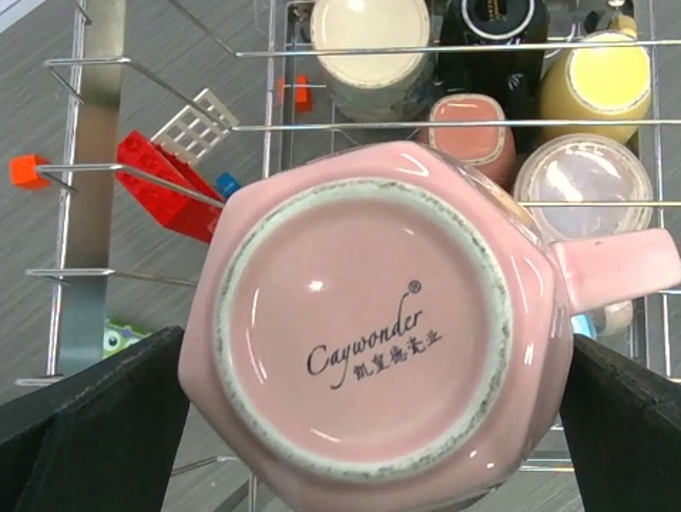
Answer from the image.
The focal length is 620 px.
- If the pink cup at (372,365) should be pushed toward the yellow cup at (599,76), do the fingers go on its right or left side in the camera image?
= left
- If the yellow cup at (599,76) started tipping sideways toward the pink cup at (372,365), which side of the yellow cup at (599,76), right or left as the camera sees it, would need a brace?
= left
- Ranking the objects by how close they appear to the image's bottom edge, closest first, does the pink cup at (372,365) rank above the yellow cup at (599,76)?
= yes
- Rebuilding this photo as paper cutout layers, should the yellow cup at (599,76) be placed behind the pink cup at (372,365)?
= yes
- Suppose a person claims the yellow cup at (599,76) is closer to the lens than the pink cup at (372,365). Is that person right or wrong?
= wrong
